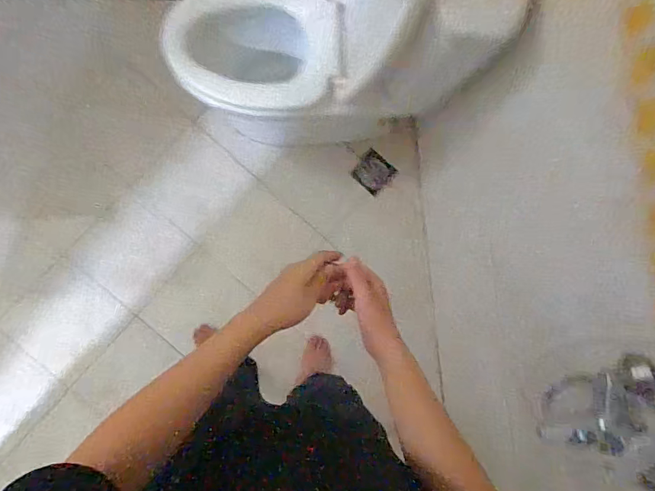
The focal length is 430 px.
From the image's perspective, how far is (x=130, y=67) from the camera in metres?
1.250

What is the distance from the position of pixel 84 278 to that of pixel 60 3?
76.6 cm

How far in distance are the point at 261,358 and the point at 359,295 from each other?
833 millimetres

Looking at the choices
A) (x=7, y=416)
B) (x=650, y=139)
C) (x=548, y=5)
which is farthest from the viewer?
(x=7, y=416)

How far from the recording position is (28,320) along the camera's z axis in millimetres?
1280

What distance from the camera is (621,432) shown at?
615 mm

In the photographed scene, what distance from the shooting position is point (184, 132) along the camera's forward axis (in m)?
1.350

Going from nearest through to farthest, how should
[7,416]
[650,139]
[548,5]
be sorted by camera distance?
1. [650,139]
2. [548,5]
3. [7,416]

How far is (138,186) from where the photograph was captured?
135.3cm

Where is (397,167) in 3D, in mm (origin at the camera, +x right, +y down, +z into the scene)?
(236, -265, 1473)

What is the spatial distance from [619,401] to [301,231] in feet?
3.494

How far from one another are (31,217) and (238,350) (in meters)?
1.104

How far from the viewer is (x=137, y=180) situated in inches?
53.12

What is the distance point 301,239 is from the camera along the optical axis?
4.994 ft

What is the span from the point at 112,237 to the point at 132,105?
0.414 meters

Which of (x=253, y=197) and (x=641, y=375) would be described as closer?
(x=641, y=375)

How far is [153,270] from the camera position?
139.2 centimetres

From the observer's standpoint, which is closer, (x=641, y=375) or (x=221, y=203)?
(x=641, y=375)

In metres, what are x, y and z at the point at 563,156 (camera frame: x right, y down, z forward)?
(0.433, -0.163, 0.804)

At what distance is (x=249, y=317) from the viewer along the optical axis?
509 mm

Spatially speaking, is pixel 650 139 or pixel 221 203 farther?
pixel 221 203

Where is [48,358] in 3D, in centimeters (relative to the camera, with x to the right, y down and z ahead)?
(-86.6, 35.0, 128.6)

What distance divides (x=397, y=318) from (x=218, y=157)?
840 millimetres
